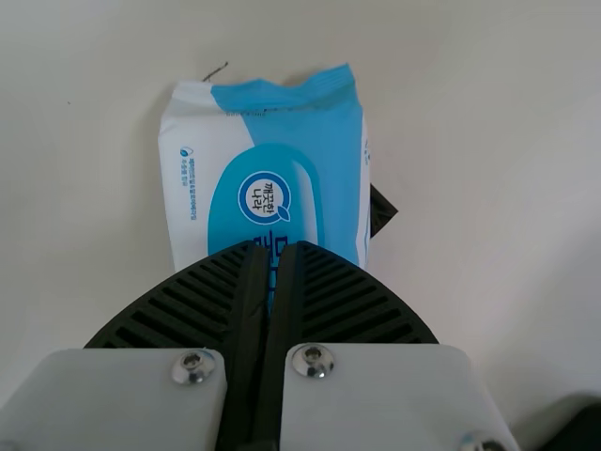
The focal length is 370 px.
Pixel (235, 219) sits 135 millimeters from the camera.
The camera's distance to pixel (536, 356) comes out to 189 millimeters.
The camera sees pixel (466, 40) at a depth of 173 millimeters.
The camera is separated from pixel (63, 57) by 181 millimeters.
The distance from the camera to pixel (588, 132) is 176 millimeters.
Pixel (30, 307) lies at roughly 195 millimeters from the camera.
Measured from the camera, pixel (541, 82) is 174 millimeters away.
The real-world distance between pixel (63, 57) and pixel (30, 307) is approximately 132 millimeters.
